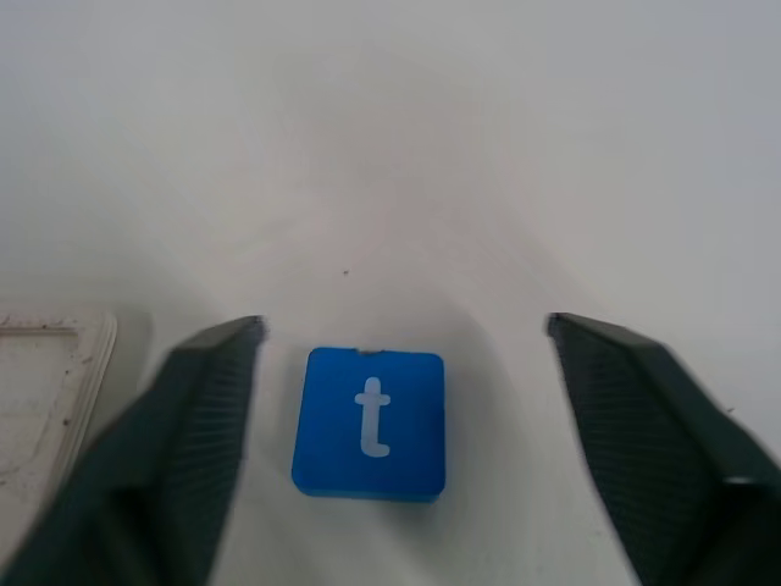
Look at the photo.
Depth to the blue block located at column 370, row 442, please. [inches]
4.0 inches
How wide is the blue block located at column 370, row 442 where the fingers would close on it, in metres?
0.031 metres
